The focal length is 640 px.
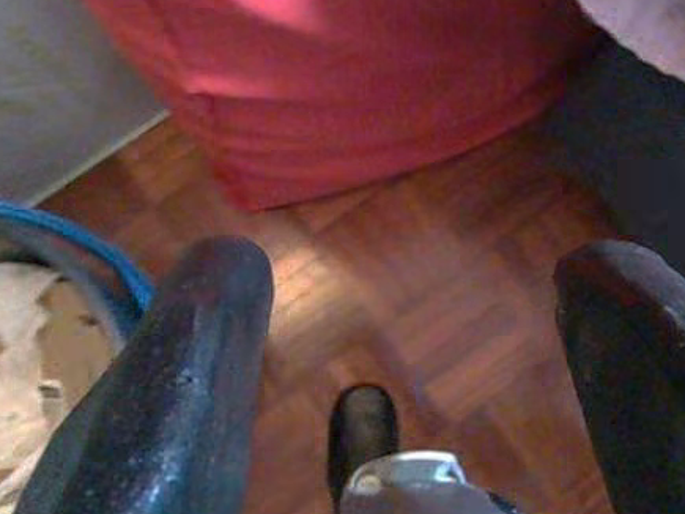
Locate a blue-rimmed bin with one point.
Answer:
(99, 259)

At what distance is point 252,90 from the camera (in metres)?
0.442

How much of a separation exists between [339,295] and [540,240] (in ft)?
0.755

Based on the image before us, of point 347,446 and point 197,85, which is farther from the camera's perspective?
point 347,446

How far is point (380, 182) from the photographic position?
0.702m

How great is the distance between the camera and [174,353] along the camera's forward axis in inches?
2.68

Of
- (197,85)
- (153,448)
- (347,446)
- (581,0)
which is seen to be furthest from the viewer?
(347,446)

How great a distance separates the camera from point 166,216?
706 mm

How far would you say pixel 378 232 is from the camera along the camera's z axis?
697mm

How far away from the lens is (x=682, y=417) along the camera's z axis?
0.067m

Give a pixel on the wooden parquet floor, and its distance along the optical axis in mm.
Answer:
(397, 267), 692 mm

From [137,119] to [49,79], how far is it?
13.3 centimetres

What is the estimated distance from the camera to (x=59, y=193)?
2.325ft

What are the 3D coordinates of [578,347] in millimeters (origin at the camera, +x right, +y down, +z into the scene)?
(36, 14, 96)

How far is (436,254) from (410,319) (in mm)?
76

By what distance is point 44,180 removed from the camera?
0.645 m

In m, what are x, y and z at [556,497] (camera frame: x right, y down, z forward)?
(0.221, 0.249, 0.654)

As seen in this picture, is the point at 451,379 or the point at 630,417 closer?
the point at 630,417

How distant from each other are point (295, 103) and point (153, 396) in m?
0.421
